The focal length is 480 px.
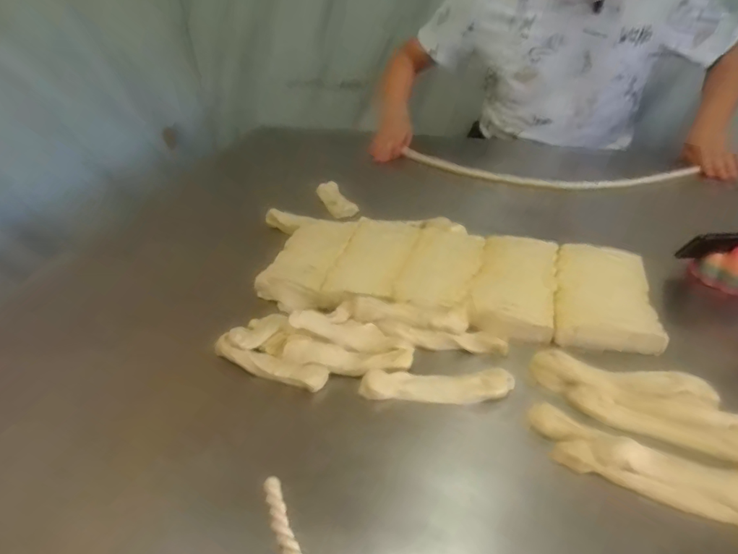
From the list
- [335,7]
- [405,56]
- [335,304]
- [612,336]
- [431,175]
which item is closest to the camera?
[612,336]

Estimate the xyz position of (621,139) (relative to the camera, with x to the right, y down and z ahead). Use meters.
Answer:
(0.626, -0.343, 1.222)

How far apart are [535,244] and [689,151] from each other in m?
0.521

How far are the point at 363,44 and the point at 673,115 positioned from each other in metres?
1.027

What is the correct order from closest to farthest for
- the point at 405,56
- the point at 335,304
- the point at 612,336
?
the point at 612,336
the point at 335,304
the point at 405,56

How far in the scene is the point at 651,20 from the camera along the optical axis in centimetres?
107.3

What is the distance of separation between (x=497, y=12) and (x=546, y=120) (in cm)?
27.3

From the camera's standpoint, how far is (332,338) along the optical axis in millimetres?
624

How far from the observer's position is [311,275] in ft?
2.334

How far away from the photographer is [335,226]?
81.1 cm

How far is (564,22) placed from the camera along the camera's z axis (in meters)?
1.069

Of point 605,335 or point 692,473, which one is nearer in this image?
point 692,473

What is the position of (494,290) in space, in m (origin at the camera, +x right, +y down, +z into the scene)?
(0.169, 0.018, 0.658)

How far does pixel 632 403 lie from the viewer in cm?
51.9

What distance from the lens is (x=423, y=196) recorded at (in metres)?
1.114

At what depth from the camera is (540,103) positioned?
3.827 ft

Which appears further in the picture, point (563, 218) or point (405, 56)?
point (405, 56)

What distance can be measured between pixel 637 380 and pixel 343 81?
155.3cm

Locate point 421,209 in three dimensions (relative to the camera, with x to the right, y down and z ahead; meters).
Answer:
(0.120, -0.157, 1.122)

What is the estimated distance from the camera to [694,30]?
1.062m

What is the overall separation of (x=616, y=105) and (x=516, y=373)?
2.865 feet

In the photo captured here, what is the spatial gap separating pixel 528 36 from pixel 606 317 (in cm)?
78.2
